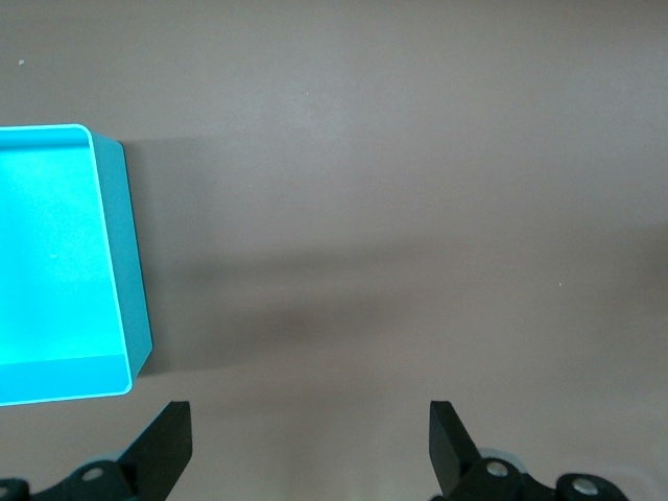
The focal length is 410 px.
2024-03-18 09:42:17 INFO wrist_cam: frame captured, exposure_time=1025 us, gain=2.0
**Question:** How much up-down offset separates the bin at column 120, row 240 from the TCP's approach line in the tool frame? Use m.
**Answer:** up: 0.050 m

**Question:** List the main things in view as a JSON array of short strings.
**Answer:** ["blue bin", "left gripper finger", "right gripper finger", "grey surface"]

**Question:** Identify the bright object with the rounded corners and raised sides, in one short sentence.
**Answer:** It is an open, empty plastic bin.

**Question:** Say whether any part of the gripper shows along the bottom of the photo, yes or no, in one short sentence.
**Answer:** Yes, parts of the gripper show along the bottom.

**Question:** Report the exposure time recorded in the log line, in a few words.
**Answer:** 1025 us

